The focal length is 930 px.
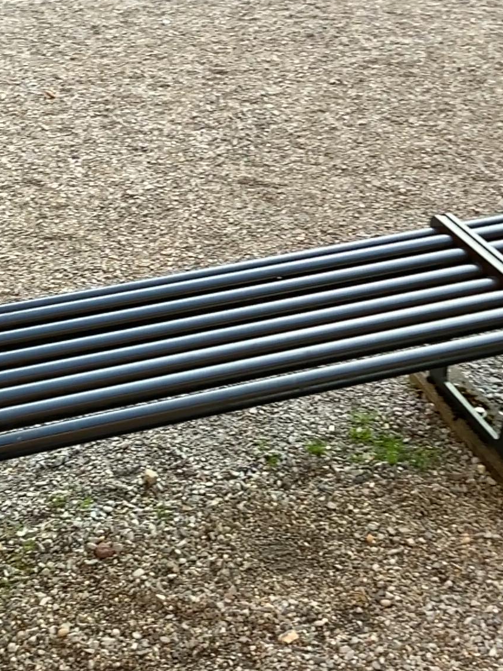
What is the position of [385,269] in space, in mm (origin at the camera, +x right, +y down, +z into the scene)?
(312, -154, 2201)

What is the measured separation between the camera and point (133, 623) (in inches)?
74.3

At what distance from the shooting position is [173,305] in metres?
2.05

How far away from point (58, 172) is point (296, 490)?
6.79 feet

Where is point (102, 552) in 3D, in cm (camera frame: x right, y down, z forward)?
(-33, 48, 205)

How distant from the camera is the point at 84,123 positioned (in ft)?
13.9

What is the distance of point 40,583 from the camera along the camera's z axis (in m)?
1.98

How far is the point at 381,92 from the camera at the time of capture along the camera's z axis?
4.53 meters

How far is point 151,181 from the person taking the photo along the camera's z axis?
371 centimetres

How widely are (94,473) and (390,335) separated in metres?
0.82

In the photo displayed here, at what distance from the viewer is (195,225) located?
340 cm

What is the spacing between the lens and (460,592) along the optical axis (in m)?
1.98

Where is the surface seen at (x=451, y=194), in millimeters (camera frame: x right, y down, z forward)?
(766, -541, 3629)

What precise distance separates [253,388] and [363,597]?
528 millimetres

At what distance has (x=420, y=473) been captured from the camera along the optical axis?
90.9 inches
